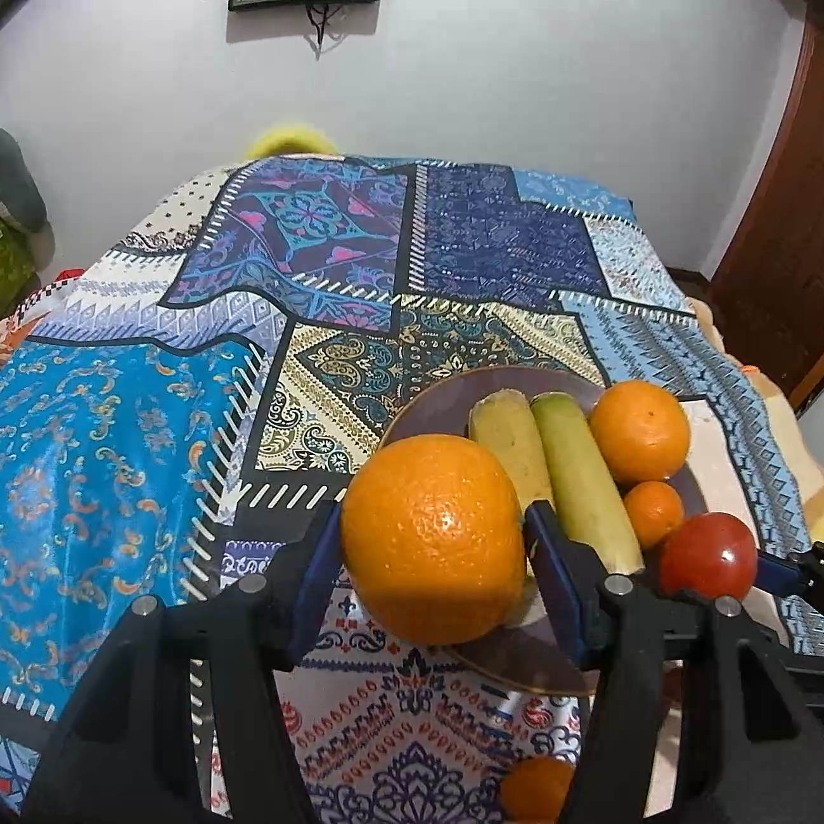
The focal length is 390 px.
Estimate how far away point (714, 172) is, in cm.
123.3
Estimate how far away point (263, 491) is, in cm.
17.7
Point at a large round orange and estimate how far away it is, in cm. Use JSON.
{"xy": [434, 539], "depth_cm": 9.7}
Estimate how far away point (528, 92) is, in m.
0.909
